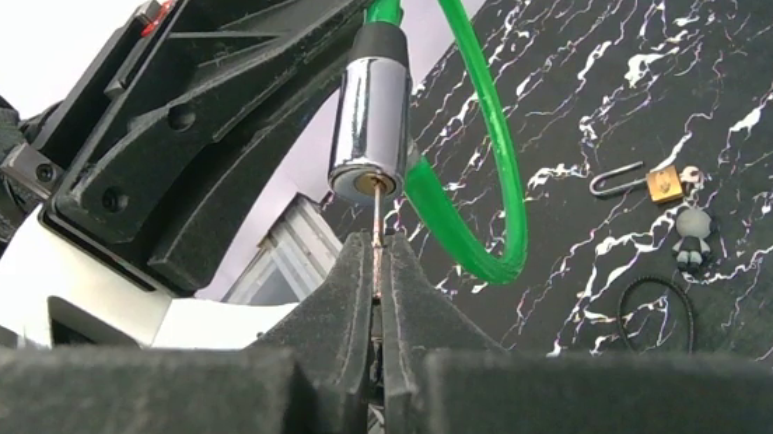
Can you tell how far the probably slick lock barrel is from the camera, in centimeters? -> 16.2 cm
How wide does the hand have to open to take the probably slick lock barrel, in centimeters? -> 2.0 cm
